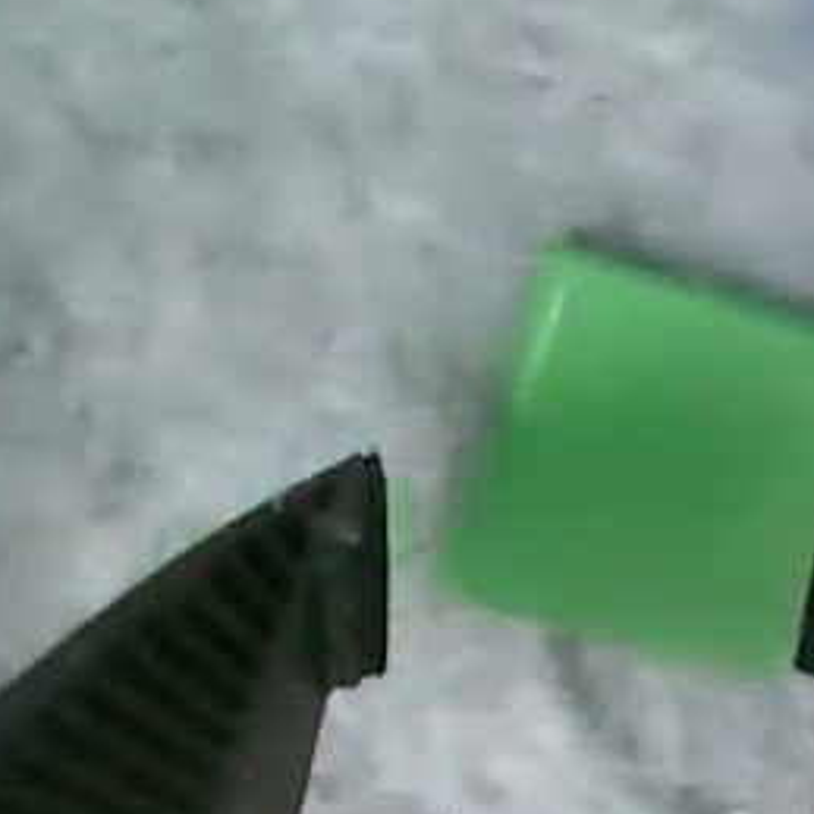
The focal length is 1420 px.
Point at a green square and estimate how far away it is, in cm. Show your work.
Position in the image: (683, 432)
Edge pixels: (603, 639), (726, 295)
Apparent size = sqrt((726 - 603)^2 + (639 - 295)^2) = 365 px
True size ≈ 3.7 cm
Distance = focal length * true size / apparent size = 1420 * 3.7 / 365 = 14.4 cm
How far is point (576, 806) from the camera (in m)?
0.155
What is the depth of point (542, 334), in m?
0.140
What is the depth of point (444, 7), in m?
0.137
